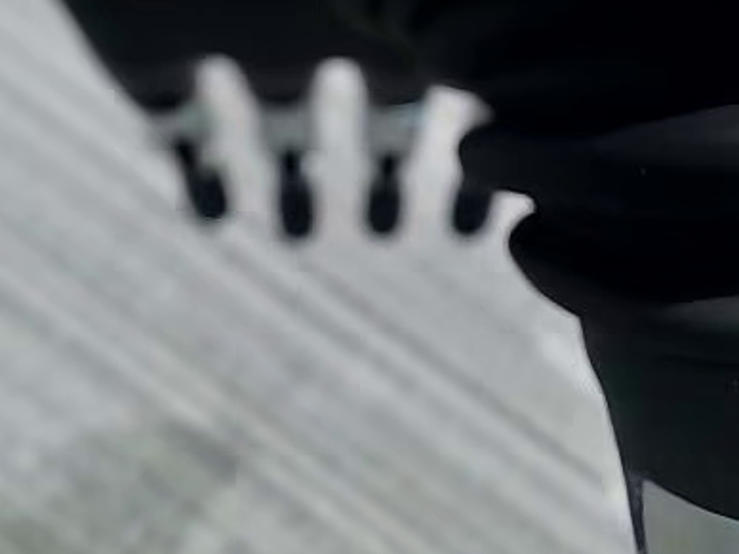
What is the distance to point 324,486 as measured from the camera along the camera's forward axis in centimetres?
27.3

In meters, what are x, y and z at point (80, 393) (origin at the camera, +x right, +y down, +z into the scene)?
(-0.128, 0.052, 0.262)

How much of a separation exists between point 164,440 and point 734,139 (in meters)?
0.254

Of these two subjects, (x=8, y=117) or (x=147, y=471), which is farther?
(x=8, y=117)

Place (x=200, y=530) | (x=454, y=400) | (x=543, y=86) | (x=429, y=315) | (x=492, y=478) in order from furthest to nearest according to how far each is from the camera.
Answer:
(x=429, y=315) → (x=454, y=400) → (x=492, y=478) → (x=200, y=530) → (x=543, y=86)

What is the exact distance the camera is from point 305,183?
0.556ft

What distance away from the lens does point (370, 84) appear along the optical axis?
0.425ft

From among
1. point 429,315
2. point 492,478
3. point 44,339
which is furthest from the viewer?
point 429,315

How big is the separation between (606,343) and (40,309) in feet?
0.899

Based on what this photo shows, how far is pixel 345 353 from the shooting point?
1.062ft

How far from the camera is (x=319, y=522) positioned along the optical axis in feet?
0.858

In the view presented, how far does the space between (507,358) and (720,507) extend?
28.6cm

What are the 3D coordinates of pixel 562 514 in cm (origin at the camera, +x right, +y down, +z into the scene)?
(10.4, 12.8, 30.8)

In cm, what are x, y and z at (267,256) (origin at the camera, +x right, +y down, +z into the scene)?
(-5.9, -1.2, 34.6)

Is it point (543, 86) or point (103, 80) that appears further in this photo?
point (103, 80)

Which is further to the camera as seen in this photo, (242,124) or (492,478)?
(242,124)

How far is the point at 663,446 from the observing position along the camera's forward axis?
8.0cm

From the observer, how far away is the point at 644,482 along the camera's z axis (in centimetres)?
8.6

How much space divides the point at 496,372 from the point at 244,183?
191mm

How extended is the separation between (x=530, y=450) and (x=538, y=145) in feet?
0.945

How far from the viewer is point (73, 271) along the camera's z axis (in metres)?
0.298

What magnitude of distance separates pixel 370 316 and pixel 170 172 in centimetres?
14.5

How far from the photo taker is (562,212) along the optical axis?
0.249ft
